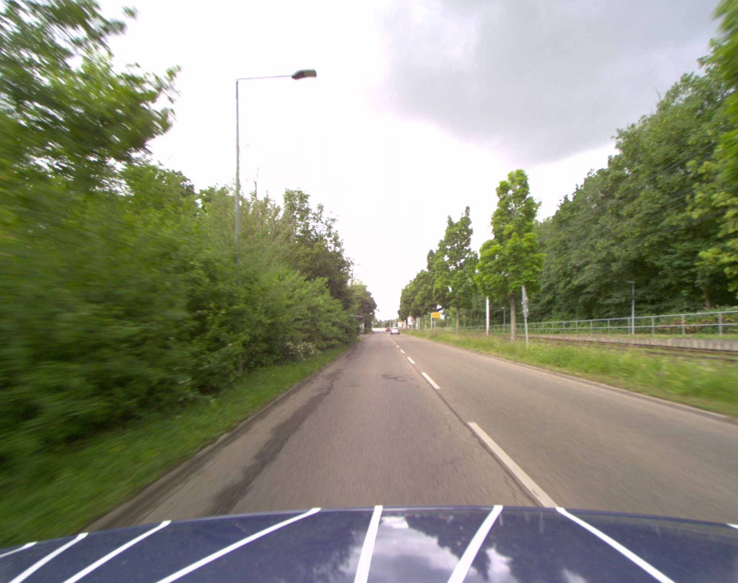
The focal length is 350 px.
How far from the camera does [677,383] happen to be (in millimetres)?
6349

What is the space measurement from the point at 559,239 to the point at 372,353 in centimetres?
2254

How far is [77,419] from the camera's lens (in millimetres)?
3569

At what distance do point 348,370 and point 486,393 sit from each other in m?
6.67

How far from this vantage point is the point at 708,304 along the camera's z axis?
22068mm

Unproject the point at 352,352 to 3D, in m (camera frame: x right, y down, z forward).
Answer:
(-1.04, 4.03, 22.95)

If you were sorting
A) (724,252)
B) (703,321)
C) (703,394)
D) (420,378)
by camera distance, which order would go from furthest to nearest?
(703,321)
(724,252)
(420,378)
(703,394)

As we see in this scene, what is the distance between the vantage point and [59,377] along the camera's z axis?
383cm

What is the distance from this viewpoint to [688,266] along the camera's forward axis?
71.0 ft

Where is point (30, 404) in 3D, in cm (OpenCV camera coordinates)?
(-301, 102, 315)

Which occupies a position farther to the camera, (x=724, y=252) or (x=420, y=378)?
(x=724, y=252)

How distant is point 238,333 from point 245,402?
1627mm

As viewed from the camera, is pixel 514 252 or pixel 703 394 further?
pixel 514 252

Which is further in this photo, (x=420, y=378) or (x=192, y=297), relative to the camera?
(x=420, y=378)

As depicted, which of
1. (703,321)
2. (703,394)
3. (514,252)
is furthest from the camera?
(703,321)

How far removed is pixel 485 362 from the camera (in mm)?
14915

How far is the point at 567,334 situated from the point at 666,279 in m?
10.7

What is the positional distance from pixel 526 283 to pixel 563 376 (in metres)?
6.84

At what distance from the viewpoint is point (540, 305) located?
42.7 meters

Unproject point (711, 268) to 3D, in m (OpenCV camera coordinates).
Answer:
(19.04, -1.25, 19.30)

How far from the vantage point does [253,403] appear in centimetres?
681

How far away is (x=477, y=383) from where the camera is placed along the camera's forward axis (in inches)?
377

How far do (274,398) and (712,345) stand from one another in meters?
20.4
